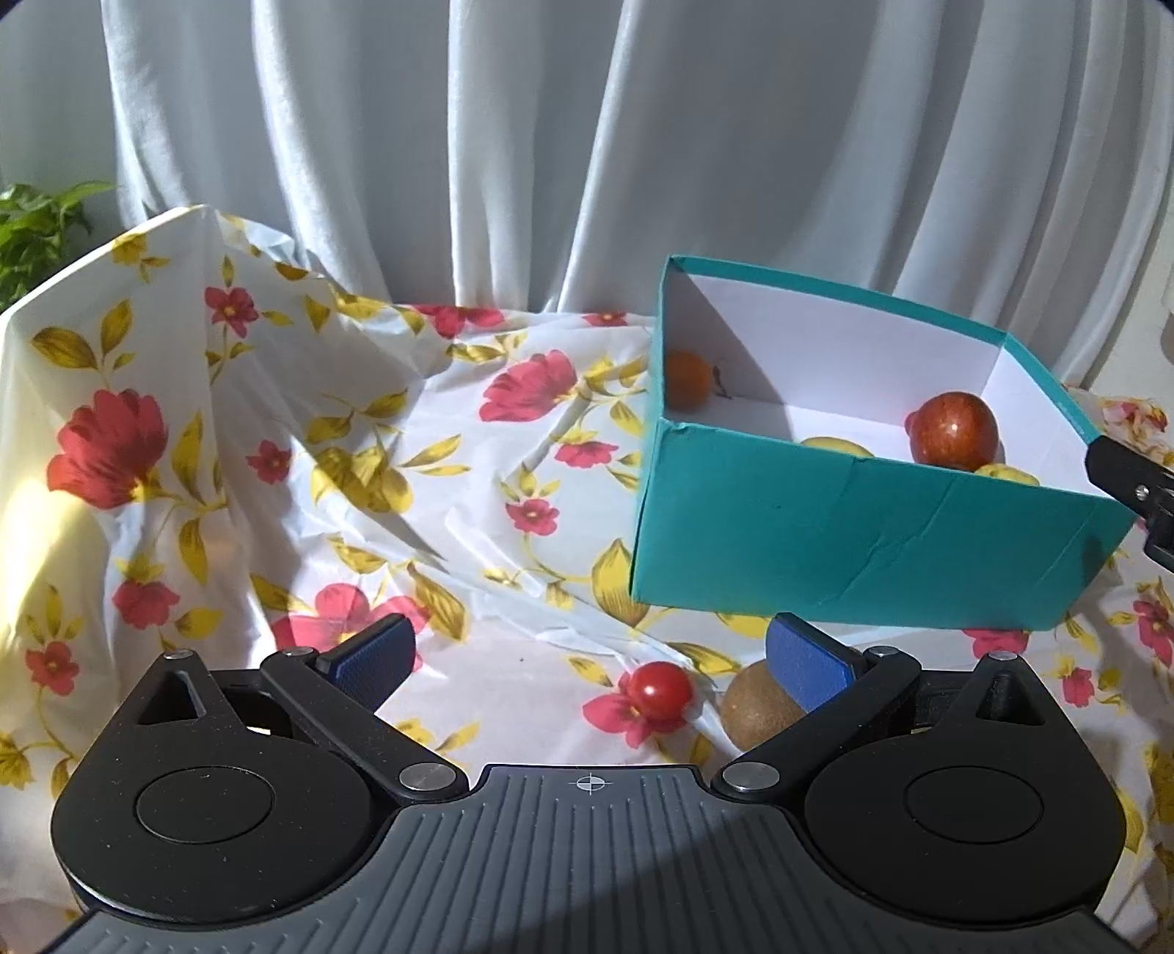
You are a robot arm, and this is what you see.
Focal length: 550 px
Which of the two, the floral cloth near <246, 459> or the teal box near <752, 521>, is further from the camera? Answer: the floral cloth
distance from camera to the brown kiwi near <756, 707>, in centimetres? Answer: 19.8 centimetres
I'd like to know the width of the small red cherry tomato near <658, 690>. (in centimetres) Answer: 2.7 centimetres
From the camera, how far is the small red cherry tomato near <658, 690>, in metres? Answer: 0.214 metres
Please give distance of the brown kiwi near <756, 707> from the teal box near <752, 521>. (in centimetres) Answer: 7.6 centimetres
